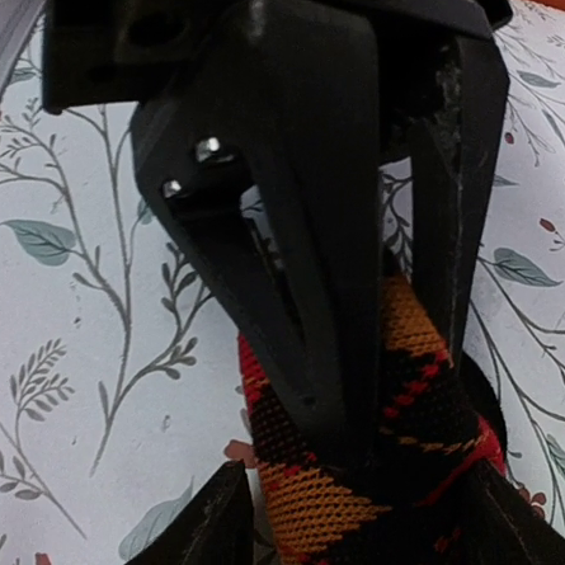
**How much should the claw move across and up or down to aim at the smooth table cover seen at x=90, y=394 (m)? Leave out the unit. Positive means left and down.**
(+0.075, -0.007)

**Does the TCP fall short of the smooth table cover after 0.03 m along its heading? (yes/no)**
No

